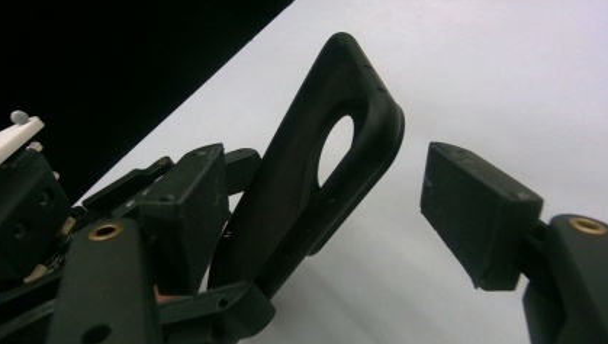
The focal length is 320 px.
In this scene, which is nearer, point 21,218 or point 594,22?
point 21,218

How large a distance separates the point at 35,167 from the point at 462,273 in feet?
0.753

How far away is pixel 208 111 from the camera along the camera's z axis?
16.47 inches

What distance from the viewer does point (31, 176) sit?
141mm

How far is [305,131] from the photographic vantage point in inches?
5.61

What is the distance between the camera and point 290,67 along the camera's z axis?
1.296 ft

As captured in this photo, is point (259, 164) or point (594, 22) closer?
point (259, 164)

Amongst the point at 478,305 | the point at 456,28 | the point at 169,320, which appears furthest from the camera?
the point at 456,28

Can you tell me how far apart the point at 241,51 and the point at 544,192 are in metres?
0.426

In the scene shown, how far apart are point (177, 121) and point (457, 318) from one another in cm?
40.3

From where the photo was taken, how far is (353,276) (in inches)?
8.29

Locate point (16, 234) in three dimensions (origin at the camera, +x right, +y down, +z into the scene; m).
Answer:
(-0.121, 0.026, 0.132)

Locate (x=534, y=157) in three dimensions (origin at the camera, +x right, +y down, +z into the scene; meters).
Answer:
(0.151, -0.009, 0.205)

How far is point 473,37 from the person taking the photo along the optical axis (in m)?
0.294

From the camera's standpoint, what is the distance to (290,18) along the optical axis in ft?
1.566

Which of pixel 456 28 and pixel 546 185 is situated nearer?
pixel 546 185

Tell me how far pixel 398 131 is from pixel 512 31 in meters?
0.273

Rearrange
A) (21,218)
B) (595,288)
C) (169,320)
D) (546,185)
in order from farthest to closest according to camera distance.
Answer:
1. (546,185)
2. (21,218)
3. (169,320)
4. (595,288)

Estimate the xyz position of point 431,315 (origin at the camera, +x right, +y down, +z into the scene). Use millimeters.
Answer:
(72, 82, 178)

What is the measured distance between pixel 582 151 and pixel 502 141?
0.043 metres

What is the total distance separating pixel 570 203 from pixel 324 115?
159mm

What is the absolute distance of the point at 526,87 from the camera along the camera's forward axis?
0.238m

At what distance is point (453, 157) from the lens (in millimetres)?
90
